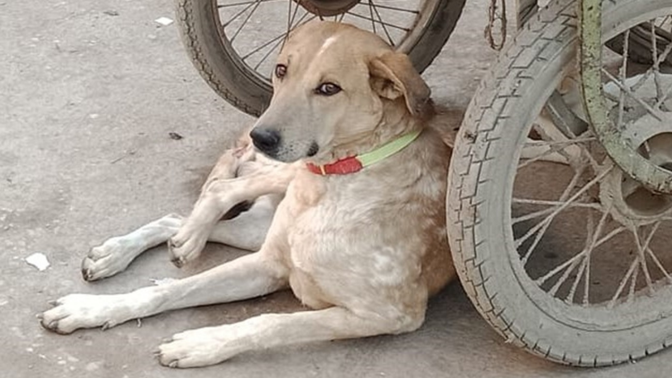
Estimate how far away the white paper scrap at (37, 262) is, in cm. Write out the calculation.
Edge pixels: (29, 255), (48, 267)
Actual span ≈ 6.3 cm
Span in pixels = √((48 - 29)² + (267 - 255)²) = 22 px
Focal length ≈ 1240 px
Depth = focal length × actual span / span in pixels = 1240 × 6.3 / 22 = 355.1 cm
